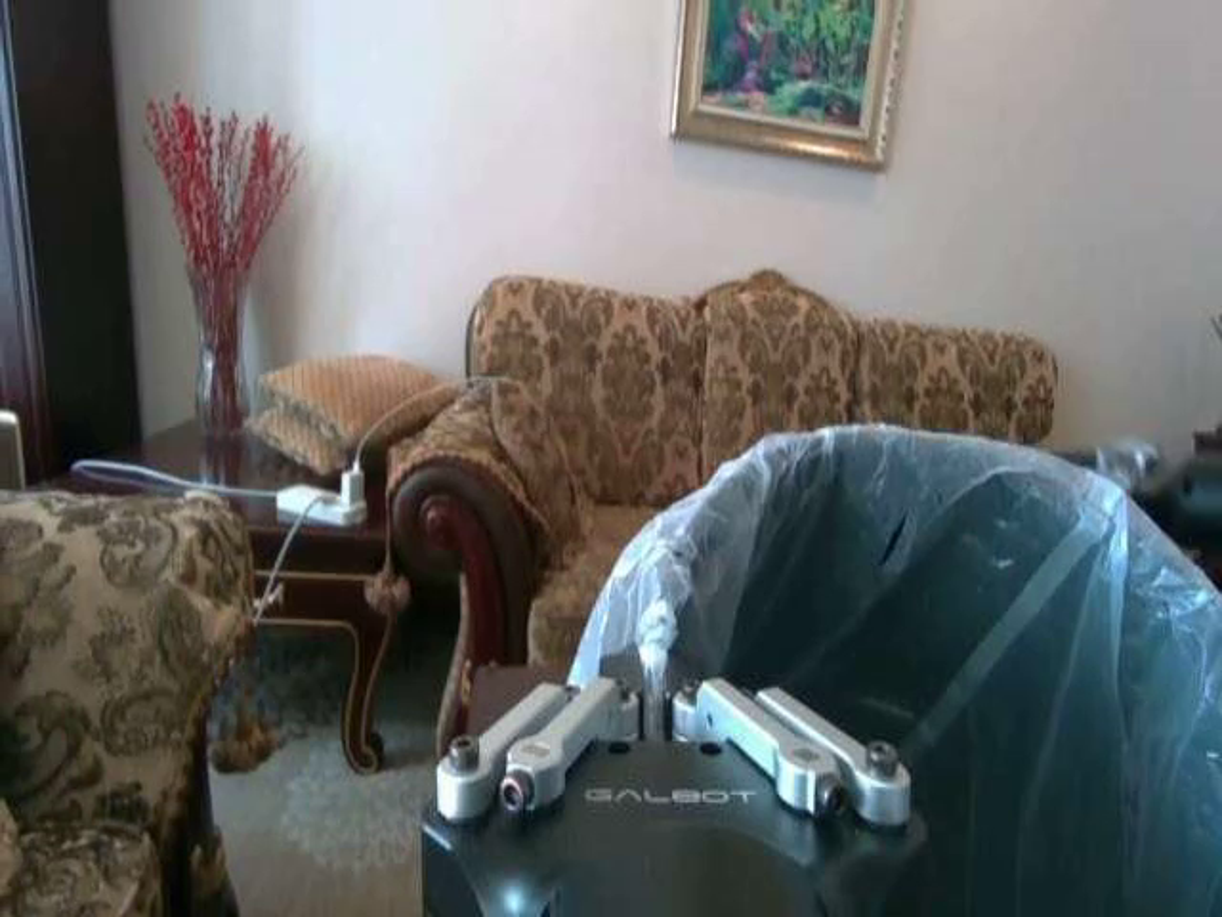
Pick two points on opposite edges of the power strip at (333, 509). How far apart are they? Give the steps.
True span ≈ 22.8 cm
Endpoints: (277, 495), (366, 517)
Span in the image = √((366 − 277)² + (517 − 495)²) = 92 px
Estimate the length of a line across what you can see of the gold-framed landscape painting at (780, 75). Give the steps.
True span ≈ 81.3 cm
Endpoints: (679, 67), (895, 85)
Span in the image = √((895 − 679)² + (85 − 67)²) = 217 px
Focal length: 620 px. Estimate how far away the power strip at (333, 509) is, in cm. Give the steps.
Depth = focal length × true span / span in the image = 620 × 22.8 / 92 = 153.7 cm
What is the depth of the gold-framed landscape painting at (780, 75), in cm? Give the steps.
Depth = focal length × true span / span in the image = 620 × 81.3 / 217 = 232.3 cm
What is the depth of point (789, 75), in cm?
224.6
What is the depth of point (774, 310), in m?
2.114
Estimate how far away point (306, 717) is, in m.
1.693
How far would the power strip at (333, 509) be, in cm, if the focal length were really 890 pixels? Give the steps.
Depth = focal length × true span / span in the image = 890 × 22.8 / 92 = 220.6 cm
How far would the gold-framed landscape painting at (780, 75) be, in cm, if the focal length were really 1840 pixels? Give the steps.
Depth = focal length × true span / span in the image = 1840 × 81.3 / 217 = 689.4 cm
